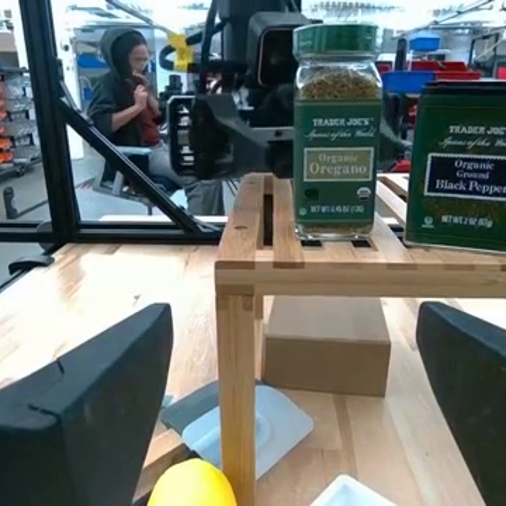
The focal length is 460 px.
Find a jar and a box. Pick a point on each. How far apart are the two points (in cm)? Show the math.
Jar: pixel (335, 48), depth ≈ 21.2 cm
Box: pixel (326, 331), depth ≈ 38.6 cm
Difference in the image plane ≈ 16.3 cm
Depth difference = 38.6 − 21.2 = 17.4 cm
Total distance = √(difference in the image plane² + depth difference²) = √(16.3² + 17.4²) = 23.8 cm
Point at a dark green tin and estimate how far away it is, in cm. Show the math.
Position in the image: (485, 118)
Opposite edges: (471, 248), (488, 82)
Apparent span = √((488 − 471)² + (248 − 82)²) = 167 px
Physical span ≈ 8.1 cm
Distance = focal length × physical span / apparent span = 460 × 8.1 / 167 = 22.3 cm
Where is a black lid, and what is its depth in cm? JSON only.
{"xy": [498, 86], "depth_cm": 21.1}
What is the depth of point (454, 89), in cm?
21.8
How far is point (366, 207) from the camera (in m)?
0.236
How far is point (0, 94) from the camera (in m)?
3.620
